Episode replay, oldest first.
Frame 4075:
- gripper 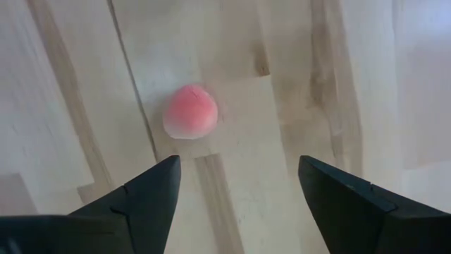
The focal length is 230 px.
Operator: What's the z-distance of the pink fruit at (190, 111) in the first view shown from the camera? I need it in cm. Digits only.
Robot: 14.4
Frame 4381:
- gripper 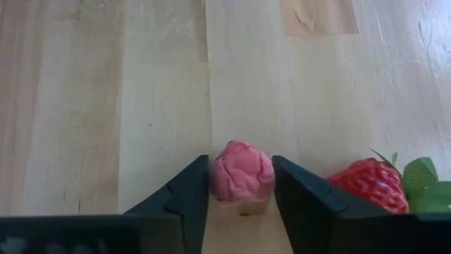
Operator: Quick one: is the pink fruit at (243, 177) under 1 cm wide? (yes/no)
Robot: no
